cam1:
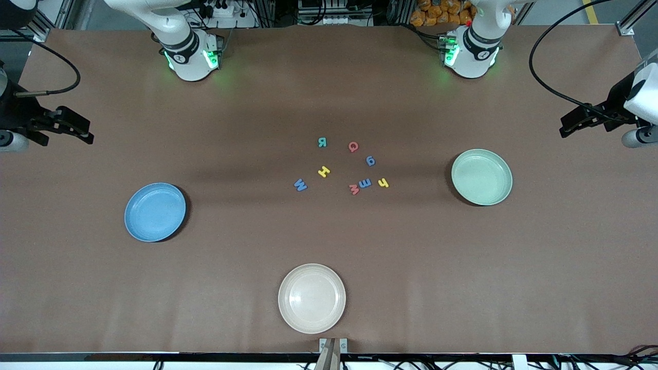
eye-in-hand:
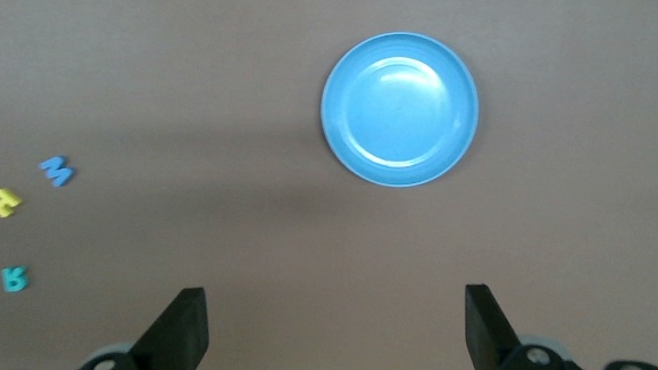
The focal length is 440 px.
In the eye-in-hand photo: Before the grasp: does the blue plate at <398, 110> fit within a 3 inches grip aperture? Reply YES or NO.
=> NO
